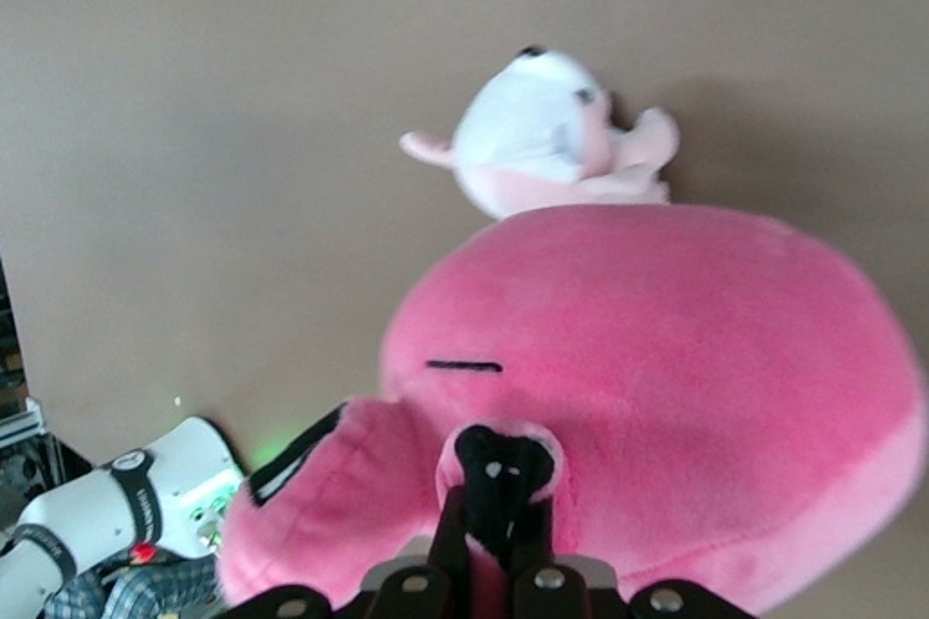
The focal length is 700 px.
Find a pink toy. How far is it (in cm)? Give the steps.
Position in the image: (718, 385)
Edges: (347, 403), (928, 411)
Size in the image = sqrt((928 - 347)^2 + (411 - 403)^2) = 581 px
Actual size ≈ 14.3 cm
Depth = focal length * actual size / size in the image = 700 * 14.3 / 581 = 17.2 cm
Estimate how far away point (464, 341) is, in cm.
17.8
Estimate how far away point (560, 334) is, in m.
0.175
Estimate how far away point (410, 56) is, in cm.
66.2
